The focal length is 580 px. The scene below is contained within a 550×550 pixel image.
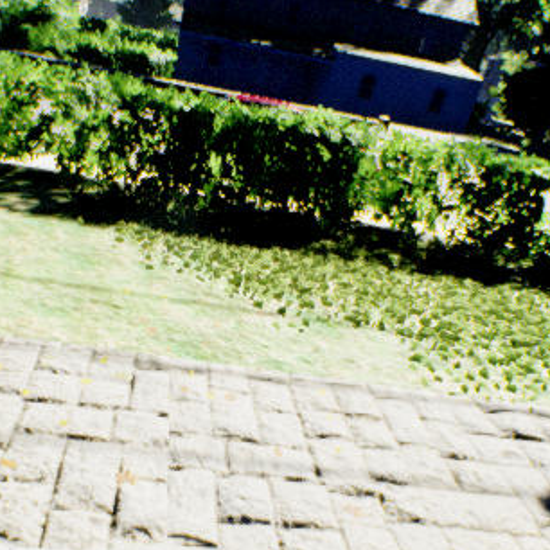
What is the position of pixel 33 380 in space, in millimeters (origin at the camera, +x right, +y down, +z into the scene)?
(-1925, 838, 4312)

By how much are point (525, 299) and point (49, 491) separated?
786cm

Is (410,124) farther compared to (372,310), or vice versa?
(410,124)

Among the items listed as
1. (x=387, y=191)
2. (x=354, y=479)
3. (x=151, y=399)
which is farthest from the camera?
(x=387, y=191)

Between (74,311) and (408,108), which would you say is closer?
(74,311)

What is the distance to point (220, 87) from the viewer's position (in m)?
39.8

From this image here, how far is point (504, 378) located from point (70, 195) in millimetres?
6792

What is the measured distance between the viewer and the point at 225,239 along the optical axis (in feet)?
28.3

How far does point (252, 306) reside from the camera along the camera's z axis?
6712 mm

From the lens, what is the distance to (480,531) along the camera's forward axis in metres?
3.96

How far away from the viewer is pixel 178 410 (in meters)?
4.41

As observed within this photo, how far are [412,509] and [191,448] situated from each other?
5.28 feet

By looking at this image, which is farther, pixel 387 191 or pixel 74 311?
pixel 387 191

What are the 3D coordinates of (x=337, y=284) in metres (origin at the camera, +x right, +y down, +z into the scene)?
(0.81, 0.18, 8.07)

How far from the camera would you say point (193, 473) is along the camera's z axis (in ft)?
12.4

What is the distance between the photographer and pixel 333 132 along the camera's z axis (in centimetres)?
950

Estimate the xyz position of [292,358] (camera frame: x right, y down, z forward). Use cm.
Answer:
(15, 85, 572)

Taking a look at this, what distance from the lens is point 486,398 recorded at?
5.88m

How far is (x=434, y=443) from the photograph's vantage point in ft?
16.0

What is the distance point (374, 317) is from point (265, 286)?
4.60 feet

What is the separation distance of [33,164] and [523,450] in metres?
8.96

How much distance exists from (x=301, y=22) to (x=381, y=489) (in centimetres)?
4371

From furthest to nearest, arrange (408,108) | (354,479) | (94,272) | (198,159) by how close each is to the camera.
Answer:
(408,108), (198,159), (94,272), (354,479)
